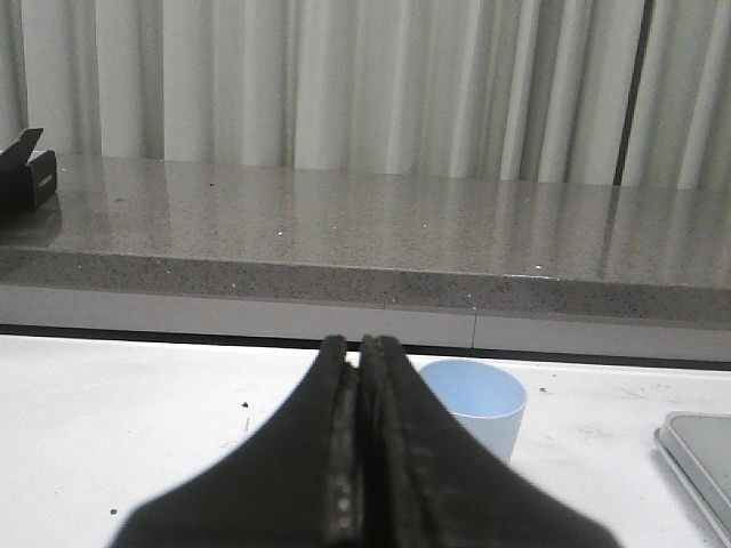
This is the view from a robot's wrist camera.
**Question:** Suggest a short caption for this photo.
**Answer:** Gripper near a light blue cup

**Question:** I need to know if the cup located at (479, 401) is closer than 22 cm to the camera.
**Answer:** no

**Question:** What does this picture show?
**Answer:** A dark gripper reaches over a white surface towards a light blue cup, with a grey object at the right, a speckled stone ledge behind and pale vertical curtains or blinds at the back.

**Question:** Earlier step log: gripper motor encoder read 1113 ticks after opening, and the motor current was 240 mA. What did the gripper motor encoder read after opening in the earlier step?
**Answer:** The gripper motor encoder read 1113 ticks.

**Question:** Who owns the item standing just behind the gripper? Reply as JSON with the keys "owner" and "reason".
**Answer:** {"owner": null, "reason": "The photo doesn't show who owns it, so I can't tell."}

